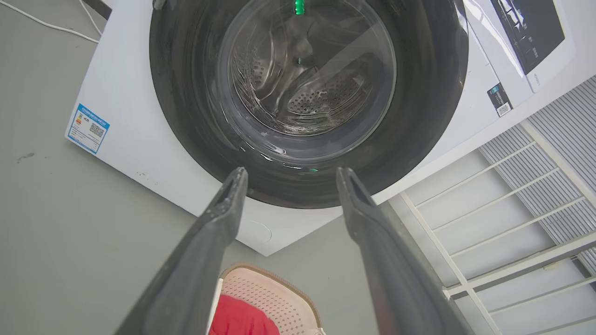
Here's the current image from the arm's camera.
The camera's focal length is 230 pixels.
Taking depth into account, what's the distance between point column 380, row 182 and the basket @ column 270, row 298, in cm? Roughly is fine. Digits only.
41
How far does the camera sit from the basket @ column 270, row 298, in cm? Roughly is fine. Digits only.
58
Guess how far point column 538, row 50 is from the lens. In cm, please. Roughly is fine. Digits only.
39
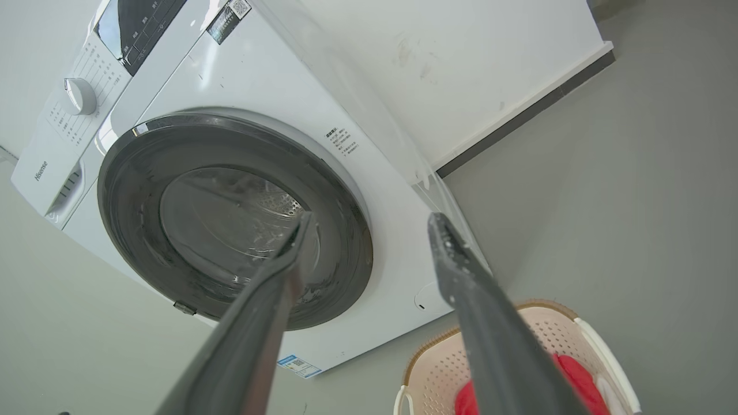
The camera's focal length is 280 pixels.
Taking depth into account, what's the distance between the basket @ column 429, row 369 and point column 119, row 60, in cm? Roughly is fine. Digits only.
73
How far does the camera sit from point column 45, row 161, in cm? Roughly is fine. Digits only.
51
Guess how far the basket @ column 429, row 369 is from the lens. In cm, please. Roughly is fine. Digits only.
53
